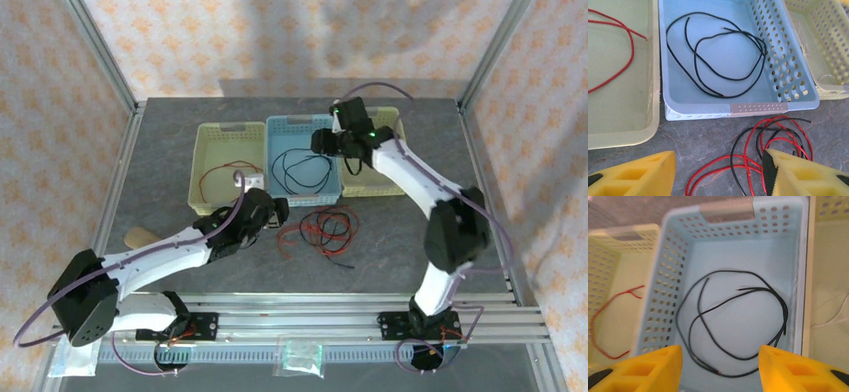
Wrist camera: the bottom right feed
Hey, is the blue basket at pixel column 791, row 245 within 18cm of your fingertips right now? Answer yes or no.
No.

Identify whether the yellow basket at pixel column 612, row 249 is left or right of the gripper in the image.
Left, judging by the image.

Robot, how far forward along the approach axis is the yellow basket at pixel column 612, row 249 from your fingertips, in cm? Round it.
Approximately 32cm.

